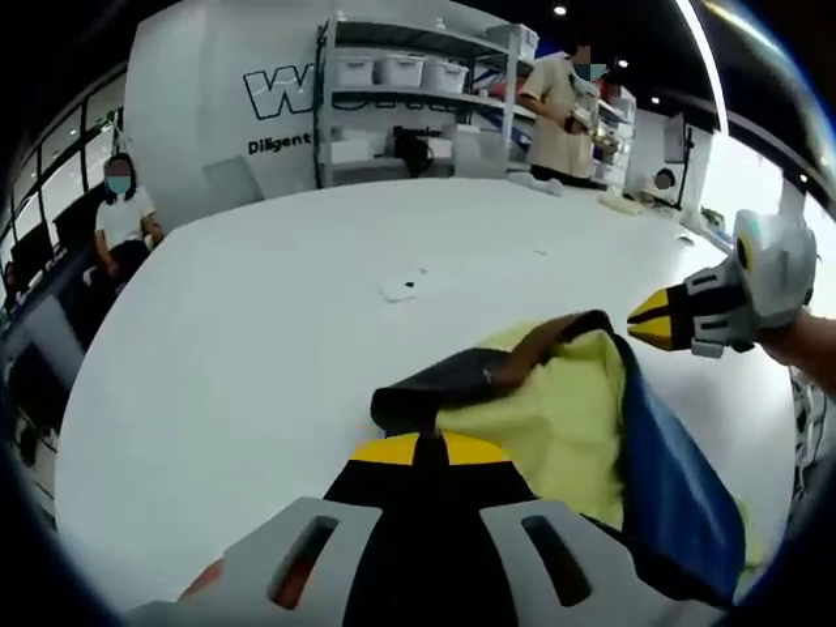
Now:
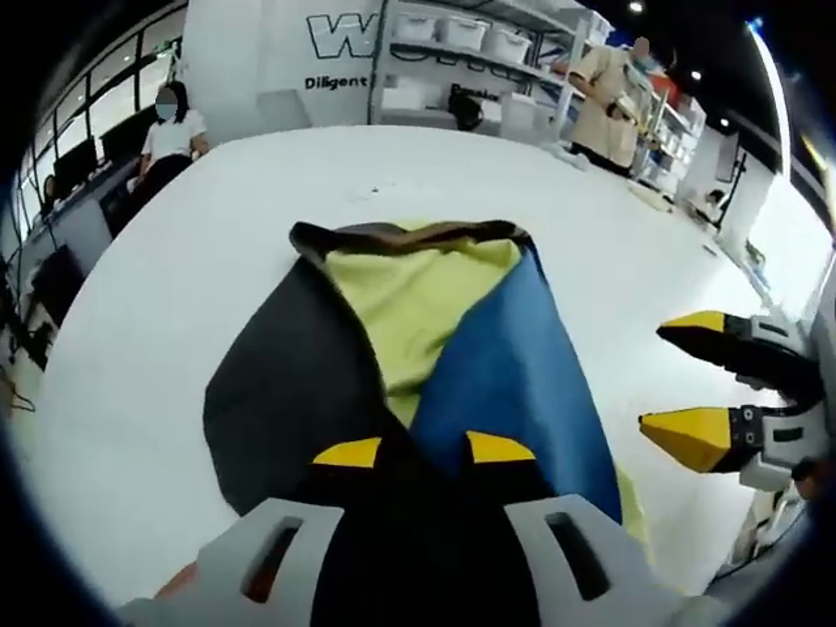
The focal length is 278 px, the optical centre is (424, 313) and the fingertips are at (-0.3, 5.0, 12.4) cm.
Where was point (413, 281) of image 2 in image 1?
[543, 418]
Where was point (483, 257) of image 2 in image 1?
[581, 356]
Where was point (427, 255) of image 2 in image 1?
[535, 375]
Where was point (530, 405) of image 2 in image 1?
[694, 495]
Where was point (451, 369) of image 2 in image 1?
[649, 498]
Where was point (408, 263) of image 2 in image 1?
[527, 395]
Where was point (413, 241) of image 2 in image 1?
[526, 369]
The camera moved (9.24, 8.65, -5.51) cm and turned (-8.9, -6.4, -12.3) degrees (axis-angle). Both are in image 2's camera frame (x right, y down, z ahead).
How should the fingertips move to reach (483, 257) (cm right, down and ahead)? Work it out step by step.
Same point in image 1: (581, 356)
Lens distortion: too large to triangulate
Depth ≈ 25.3 cm
Right of the camera ≈ 5.6 cm
Down from the camera ≈ -5.2 cm
From the fingertips = (right, down, depth) − fingertips = (5.6, -5.2, 25.3) − (-0.3, 5.0, 12.4) = (5.9, -10.2, 12.9) cm
Between the fingers? no
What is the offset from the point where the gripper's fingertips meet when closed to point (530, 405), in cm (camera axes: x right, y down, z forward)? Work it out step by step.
Same point in image 1: (694, 495)
Lens distortion: too large to triangulate
Depth ≈ 13.4 cm
Right of the camera ≈ 5.6 cm
Down from the camera ≈ 4.9 cm
From the fingertips = (right, down, depth) − fingertips = (5.6, 4.9, 13.4) − (-0.3, 5.0, 12.4) = (5.9, -0.1, 1.0) cm
Between the fingers? no
